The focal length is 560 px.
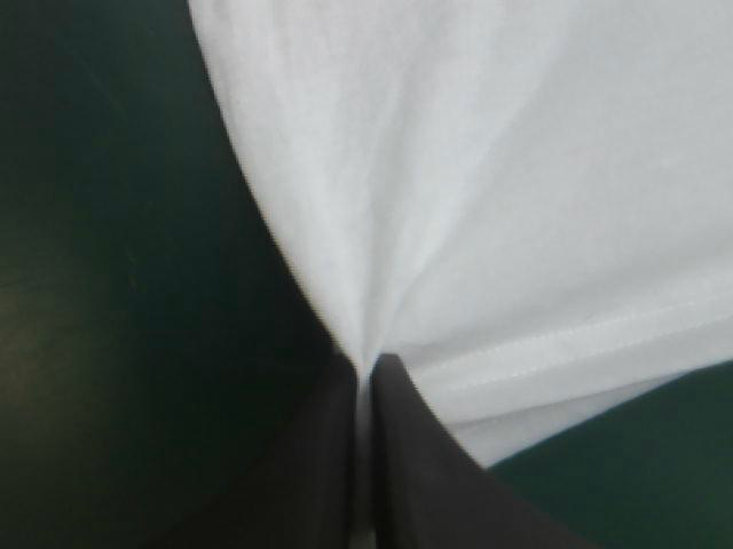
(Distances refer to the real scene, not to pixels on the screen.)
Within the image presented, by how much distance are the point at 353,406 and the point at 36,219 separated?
93 millimetres

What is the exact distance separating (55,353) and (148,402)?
0.025 metres

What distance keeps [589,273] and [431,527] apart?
109 mm

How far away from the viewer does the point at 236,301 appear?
0.144 meters

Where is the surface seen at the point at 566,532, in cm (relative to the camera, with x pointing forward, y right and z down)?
(6.1, 2.2, 3.1)

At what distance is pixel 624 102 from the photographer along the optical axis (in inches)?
6.32

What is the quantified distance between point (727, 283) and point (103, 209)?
167 millimetres

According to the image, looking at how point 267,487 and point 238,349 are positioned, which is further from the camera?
point 238,349

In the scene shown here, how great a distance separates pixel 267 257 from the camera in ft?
0.474

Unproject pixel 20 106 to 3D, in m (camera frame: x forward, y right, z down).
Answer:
(0.136, -0.081, -0.033)

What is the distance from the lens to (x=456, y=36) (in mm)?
151

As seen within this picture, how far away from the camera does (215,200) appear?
14.3 centimetres

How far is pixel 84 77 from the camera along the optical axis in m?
0.138

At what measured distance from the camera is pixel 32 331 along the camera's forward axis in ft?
0.449

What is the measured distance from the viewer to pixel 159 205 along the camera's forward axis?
0.141 meters

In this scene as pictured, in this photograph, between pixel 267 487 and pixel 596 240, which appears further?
pixel 596 240
